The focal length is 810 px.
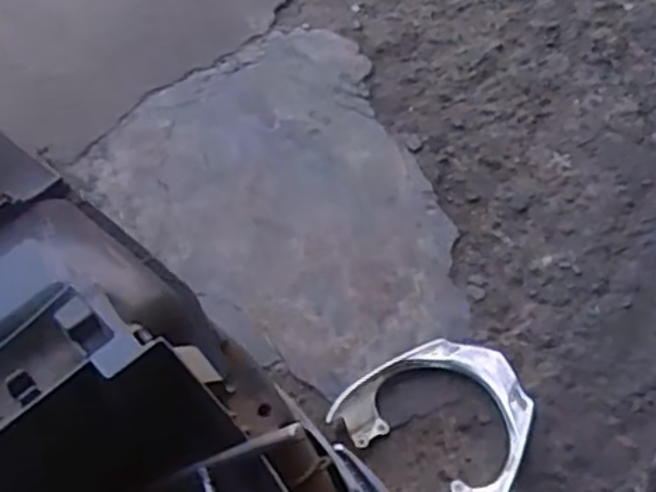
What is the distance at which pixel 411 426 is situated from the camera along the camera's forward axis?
120.2 cm

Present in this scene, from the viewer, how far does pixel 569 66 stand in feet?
5.263

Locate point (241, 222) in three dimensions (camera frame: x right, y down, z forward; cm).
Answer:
(-14.7, -4.2, 138.8)

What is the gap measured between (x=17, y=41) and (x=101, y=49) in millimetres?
192

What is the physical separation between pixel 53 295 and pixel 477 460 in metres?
0.811

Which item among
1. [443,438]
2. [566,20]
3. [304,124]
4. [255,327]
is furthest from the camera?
[566,20]

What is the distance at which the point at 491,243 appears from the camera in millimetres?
1382

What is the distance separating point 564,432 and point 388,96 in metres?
0.713

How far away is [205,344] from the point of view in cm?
58.4

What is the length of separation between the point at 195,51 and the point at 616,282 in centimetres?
94.2

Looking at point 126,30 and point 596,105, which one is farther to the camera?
point 126,30

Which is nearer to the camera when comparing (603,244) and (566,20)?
(603,244)

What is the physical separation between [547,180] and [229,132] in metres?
0.582

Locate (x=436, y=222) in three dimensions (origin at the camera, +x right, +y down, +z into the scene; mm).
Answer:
(188, -42, 1408)

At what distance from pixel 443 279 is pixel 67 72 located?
37.03 inches

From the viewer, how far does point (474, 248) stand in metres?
1.376

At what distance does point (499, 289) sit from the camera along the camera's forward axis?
4.362 feet

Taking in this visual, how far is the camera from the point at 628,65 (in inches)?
62.40

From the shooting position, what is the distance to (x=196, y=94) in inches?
61.22

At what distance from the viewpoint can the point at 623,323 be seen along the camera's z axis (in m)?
1.280

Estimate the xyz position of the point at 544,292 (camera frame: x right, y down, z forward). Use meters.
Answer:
(0.349, 0.073, 1.321)

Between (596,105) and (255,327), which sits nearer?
(255,327)

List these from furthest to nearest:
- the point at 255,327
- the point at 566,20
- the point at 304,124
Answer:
the point at 566,20
the point at 304,124
the point at 255,327
